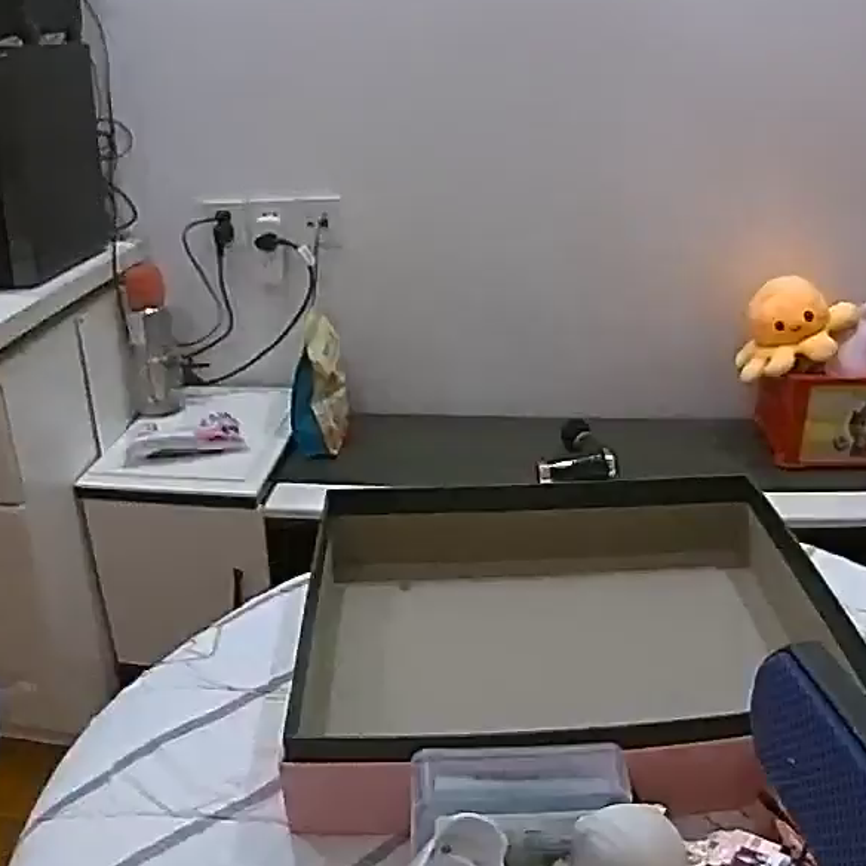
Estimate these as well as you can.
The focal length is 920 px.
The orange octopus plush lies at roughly 131.5 centimetres from the camera.
